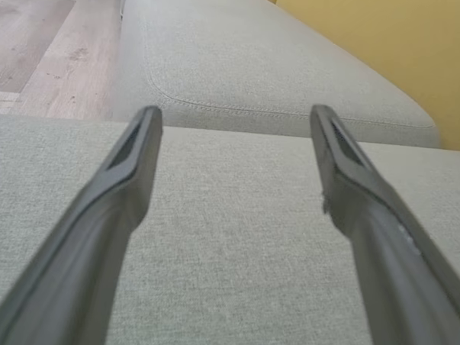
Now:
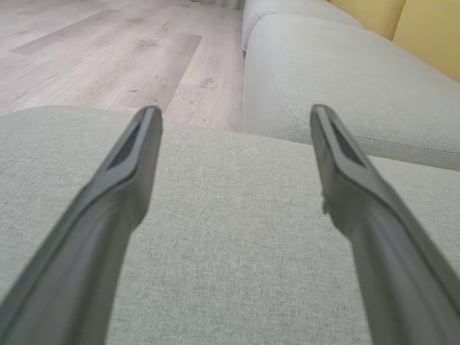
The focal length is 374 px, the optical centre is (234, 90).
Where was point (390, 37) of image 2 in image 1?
[274, 0]
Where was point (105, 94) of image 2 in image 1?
out of view
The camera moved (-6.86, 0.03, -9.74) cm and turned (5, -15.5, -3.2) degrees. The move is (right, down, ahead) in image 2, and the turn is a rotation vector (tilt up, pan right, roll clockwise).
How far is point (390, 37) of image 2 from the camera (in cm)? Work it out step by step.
Match in image 1: (274, 0)
Lens distortion: small
With the camera's turn undone = (274, 0) rotated by (-5, 15.5, 3.2) degrees = (385, 34)
Parallax in x = 385 − 390 = -5 px, too small to triangulate
Depth ≈ 167.1 cm
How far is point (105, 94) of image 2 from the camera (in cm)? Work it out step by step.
Match in image 1: out of view, so can't triangulate
Depth ≈ 133.4 cm
